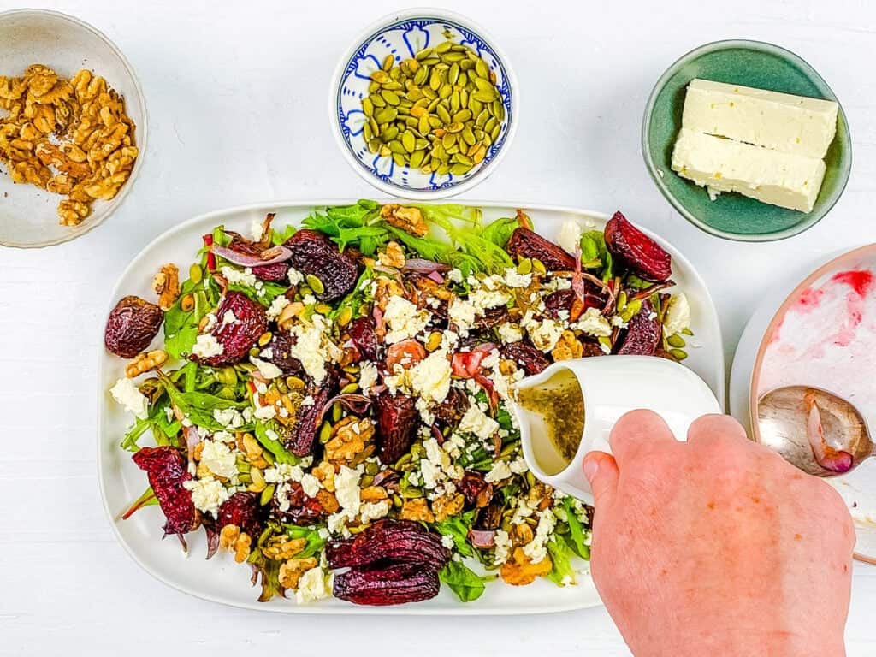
- Edge to edge, how wide is the blue and white patterned bowl located at [405, 47] (centimeters)? Number only.
= 10.9
- Jaw opening for the green oval dish (centimeters)? Number only.
= 11.8
- What is the real-world size of the white rectangular platter at its longest (centimeters)? Number only.
= 37.4
- In the real world, how long is the block of feta cheese located at [760, 117] (centimeters)? Number only.
= 8.9
- Give your best guess for how wide the white ceramic pitcher is. In centimeters, please. Number only.
= 6.9
- How far apart, point to point, are the block of feta cheese located at [760, 117] and the white rectangular platter located at [233, 573] (centimeters)? Number only.
= 41.1
- How long is it, the roasted beetroot slice located at [390, 547] (centimeters)? Number only.
= 7.0
